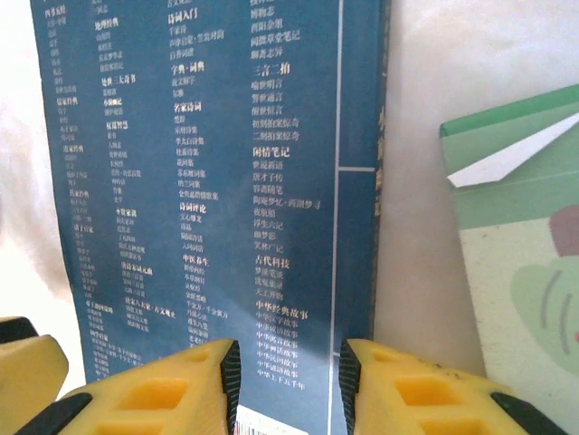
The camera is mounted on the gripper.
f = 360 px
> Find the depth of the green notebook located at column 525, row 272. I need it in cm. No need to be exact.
Around 7 cm.
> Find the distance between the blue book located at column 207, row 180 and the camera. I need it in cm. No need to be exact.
About 11 cm.
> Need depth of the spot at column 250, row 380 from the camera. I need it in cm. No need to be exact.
That's 11 cm.
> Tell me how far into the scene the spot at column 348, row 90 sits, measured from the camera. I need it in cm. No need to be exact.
Looks like 8 cm.
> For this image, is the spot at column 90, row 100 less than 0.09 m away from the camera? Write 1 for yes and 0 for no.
0
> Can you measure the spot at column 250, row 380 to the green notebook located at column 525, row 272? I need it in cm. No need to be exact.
Around 8 cm.
